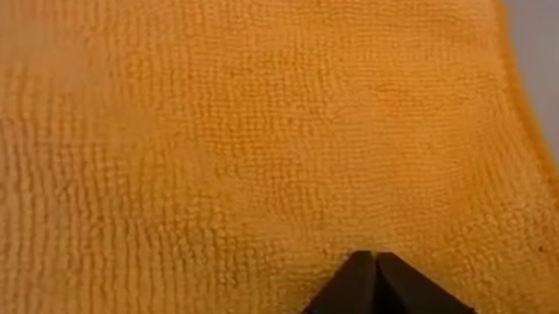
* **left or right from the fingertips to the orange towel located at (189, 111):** Left
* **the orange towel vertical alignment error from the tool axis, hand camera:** 38 mm up
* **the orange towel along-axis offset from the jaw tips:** 8 mm
